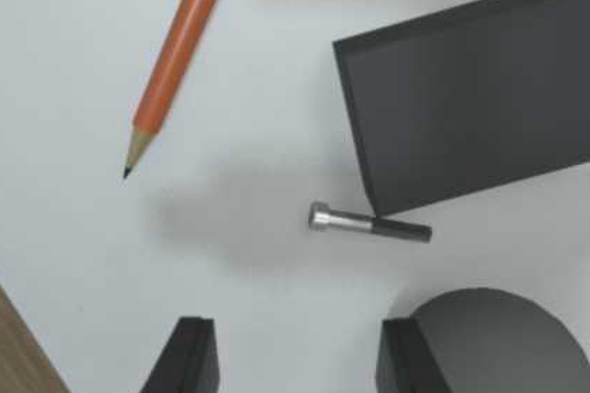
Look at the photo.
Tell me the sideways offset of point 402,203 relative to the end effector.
right by 29 millimeters
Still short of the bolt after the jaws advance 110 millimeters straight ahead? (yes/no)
no
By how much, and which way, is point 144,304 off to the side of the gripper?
left by 55 millimeters
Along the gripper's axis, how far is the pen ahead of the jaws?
about 50 millimeters
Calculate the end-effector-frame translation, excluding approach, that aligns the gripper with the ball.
right by 56 millimeters, then down by 25 millimeters
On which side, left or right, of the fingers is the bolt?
right
